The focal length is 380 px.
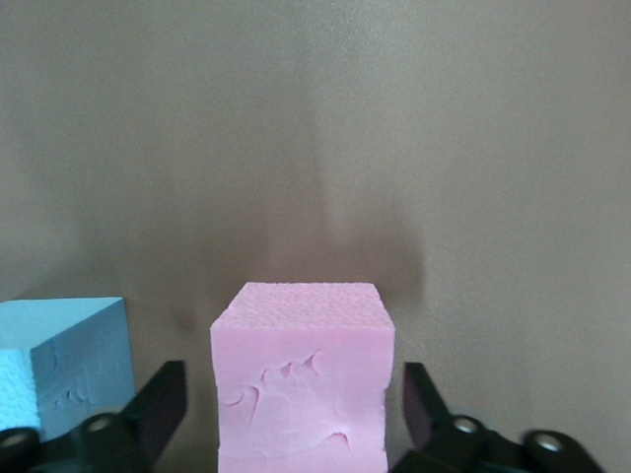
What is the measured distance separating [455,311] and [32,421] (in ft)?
0.566

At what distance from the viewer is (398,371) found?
0.186 m

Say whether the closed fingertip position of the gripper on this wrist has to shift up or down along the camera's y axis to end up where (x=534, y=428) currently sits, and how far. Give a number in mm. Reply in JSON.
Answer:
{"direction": "down", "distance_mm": 31}

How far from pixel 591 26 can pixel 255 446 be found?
21.4 centimetres

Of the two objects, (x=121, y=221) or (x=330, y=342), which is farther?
(x=121, y=221)

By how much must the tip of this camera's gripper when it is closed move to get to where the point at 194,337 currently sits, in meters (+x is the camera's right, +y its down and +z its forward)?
(-0.050, -0.015, 0.022)

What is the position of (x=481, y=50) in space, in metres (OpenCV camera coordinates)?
(0.071, -0.083, 0.166)

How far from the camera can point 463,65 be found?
16.7 centimetres

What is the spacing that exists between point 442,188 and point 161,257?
135 millimetres

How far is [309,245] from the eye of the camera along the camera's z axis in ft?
0.588

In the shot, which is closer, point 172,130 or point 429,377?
point 429,377

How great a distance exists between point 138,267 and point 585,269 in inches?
8.31

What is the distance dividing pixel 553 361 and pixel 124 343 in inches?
8.15

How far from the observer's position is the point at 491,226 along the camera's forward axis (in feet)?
0.576

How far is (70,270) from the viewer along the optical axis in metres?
0.184

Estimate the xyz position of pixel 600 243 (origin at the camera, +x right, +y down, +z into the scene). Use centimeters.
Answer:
(13.1, 0.1, 17.5)

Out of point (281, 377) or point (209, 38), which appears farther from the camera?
point (209, 38)

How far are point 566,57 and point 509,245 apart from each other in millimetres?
85

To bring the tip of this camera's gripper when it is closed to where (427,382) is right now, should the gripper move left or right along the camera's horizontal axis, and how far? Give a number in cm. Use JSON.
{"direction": "right", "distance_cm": 4.8}

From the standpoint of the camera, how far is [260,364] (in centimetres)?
12.1

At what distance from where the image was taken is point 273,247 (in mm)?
180

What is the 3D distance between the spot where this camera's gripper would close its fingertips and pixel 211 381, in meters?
0.050

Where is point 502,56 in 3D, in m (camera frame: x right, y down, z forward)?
(0.080, -0.081, 0.166)

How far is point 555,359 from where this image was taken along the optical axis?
0.600 feet

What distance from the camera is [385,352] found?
0.392ft
